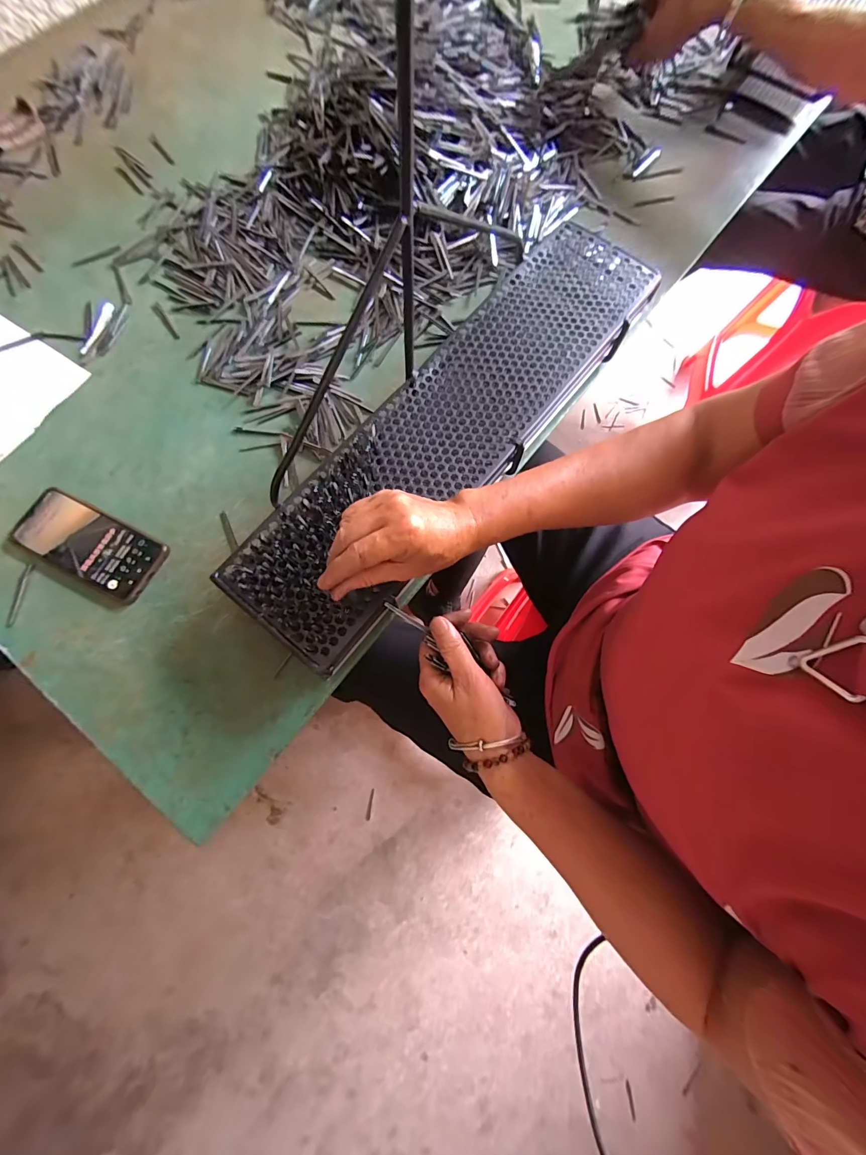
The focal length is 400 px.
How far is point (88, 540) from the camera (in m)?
0.438
